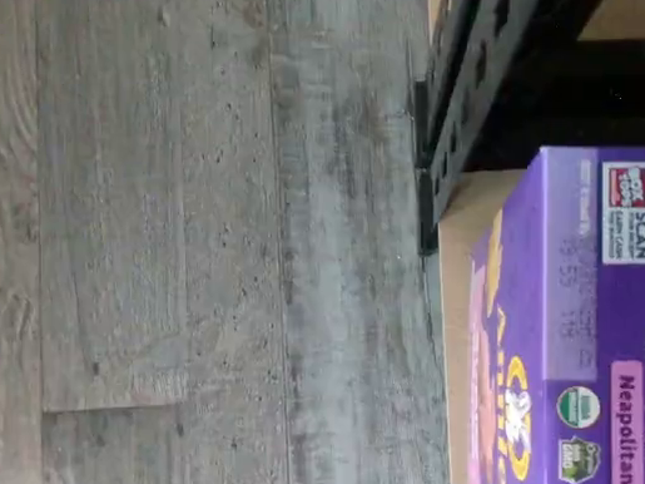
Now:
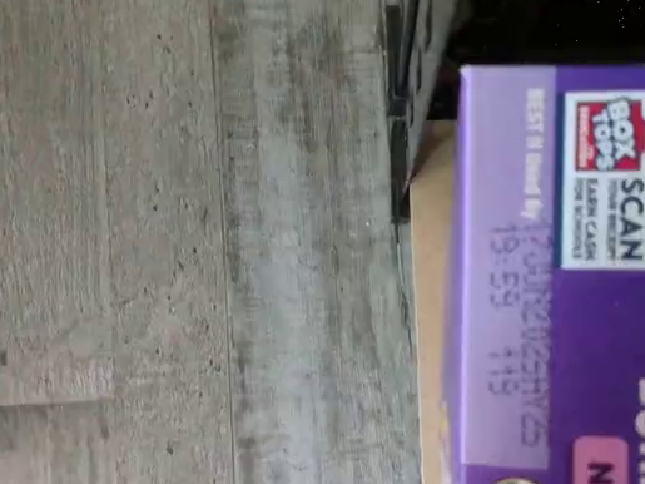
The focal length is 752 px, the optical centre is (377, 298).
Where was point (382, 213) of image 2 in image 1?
[411, 248]
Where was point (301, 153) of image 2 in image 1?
[344, 199]
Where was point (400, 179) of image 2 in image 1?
[427, 220]
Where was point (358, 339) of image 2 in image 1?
[392, 352]
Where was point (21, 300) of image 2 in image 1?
[112, 320]
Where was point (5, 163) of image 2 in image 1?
[101, 207]
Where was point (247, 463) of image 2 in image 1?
[299, 456]
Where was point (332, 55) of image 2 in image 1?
[369, 120]
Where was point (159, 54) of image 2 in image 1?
[229, 119]
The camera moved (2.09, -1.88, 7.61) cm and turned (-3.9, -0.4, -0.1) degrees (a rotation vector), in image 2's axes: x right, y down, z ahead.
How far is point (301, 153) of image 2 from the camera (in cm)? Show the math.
In image 1: (344, 199)
Lens distortion: small
With the camera's turn undone = (344, 199) rotated by (3.9, 0.4, 0.1) degrees = (349, 146)
Disparity in x = 349 - 301 = 48 px
Pixels from centre = 349 - 377 = -28 px
Depth = (focal length * move right - pixels from centre * move ahead) / disparity = (752 * 2.09 - (-28) * 7.61) / 48 = (1571.68 - (-213.08)) / 48 = 1784.76 / 48 = 37.2 cm
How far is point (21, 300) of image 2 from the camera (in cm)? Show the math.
In image 1: (112, 320)
Lens distortion: small
With the camera's turn undone = (112, 320) rotated by (3.9, 0.4, 0.1) degrees = (118, 268)
Disparity in x = 118 - 21 = 97 px
Pixels from centre = 118 - 377 = -259 px
Depth = (focal length * move right - pixels from centre * move ahead) / disparity = (752 * 2.09 - (-259) * 7.61) / 97 = (1571.68 - (-1970.99)) / 97 = 3542.67 / 97 = 36.5 cm
